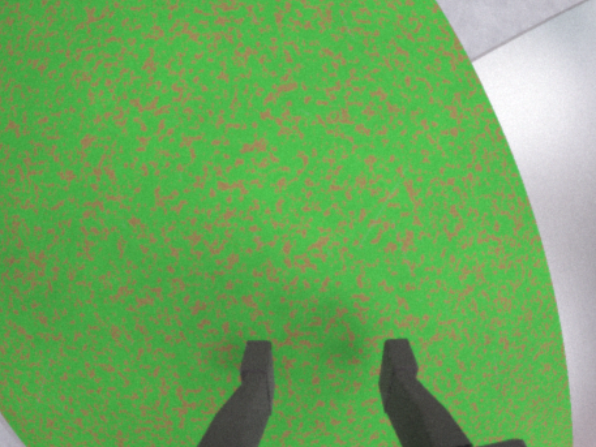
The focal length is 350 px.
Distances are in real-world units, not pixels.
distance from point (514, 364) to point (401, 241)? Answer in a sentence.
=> The estimated distance from point (401, 241) to point (514, 364) is 10.2 centimetres.
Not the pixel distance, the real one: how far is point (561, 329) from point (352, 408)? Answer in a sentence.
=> The vector from point (561, 329) to point (352, 408) has a length of 13.1 centimetres.
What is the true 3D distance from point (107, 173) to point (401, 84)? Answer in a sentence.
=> The Euclidean distance from point (107, 173) to point (401, 84) measures 12.8 centimetres.
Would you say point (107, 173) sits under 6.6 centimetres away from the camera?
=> no
